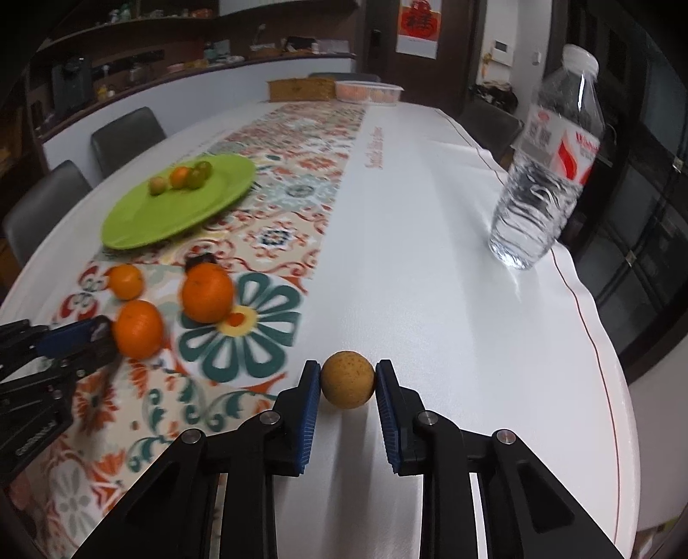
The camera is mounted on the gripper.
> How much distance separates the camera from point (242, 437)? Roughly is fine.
6 centimeters
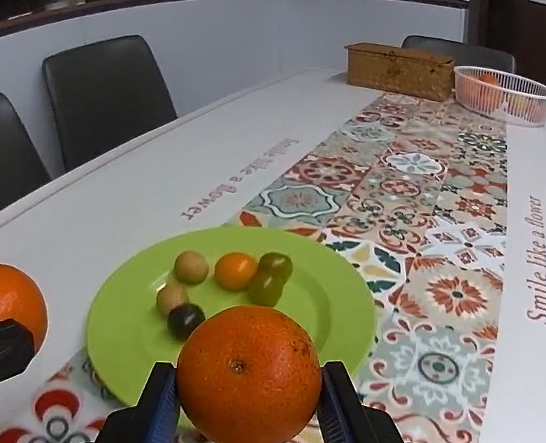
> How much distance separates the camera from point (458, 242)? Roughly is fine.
42 centimeters
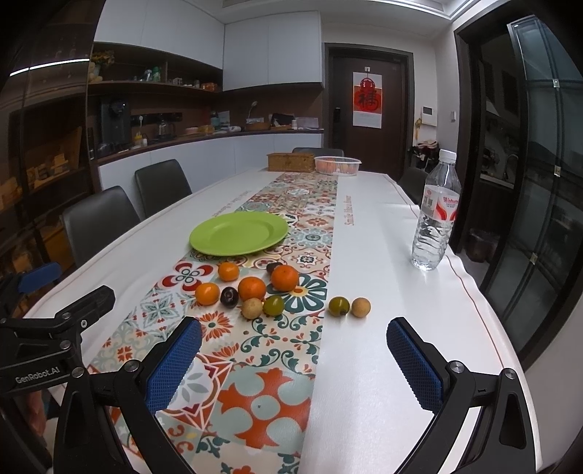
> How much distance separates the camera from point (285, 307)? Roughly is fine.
30 centimeters
